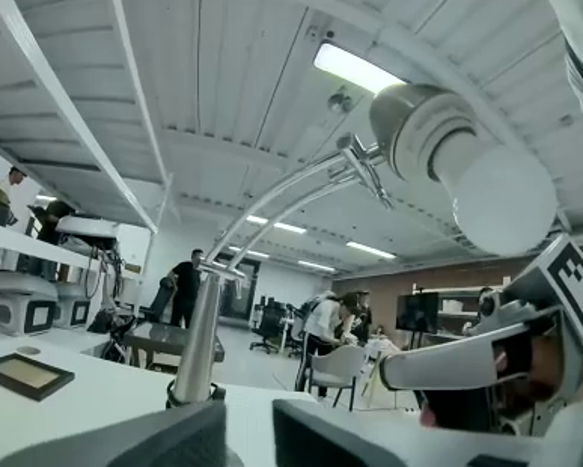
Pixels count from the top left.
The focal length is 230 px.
Q1. Quick check: how far is pixel <258, 336> from pixel <318, 131>?
1. 415 centimetres
2. 913 centimetres
A1. 1. 415 centimetres

Q2. Quick check: how far is pixel <335, 207> from pixel <163, 202>?
1. 595 centimetres
2. 2532 centimetres
3. 1228 centimetres
4. 288 centimetres
A2. 4. 288 centimetres

Q3. Quick check: how far is pixel <378, 312> from pixel <259, 106>?
1. 883 centimetres
2. 1681 centimetres
3. 244 centimetres
4. 464 centimetres
A3. 4. 464 centimetres

Q4. When you look at this photo, can you tell me which of the two, pixel <412, 339> or pixel <378, 312>, is positioned farther away from the camera that took it?
1. pixel <378, 312>
2. pixel <412, 339>
A4. 1. pixel <378, 312>

Q5. Quick one: depth of pixel <335, 207>?
1. 401 centimetres
2. 223 centimetres
3. 124 centimetres
A5. 1. 401 centimetres

Q6. Please report the distance between the lens and pixel <258, 336>.
1. 132 centimetres
2. 462 centimetres
3. 864 centimetres
4. 247 centimetres
A6. 2. 462 centimetres

Q7. Is pixel <163, 202> nearer the camera than pixel <318, 131>, or is it the reverse?
1. pixel <163, 202>
2. pixel <318, 131>
A7. 1. pixel <163, 202>

Q8. Is pixel <259, 106> less than 90 centimetres away from where the picture was taken?
1. Yes
2. No
A8. 2. No

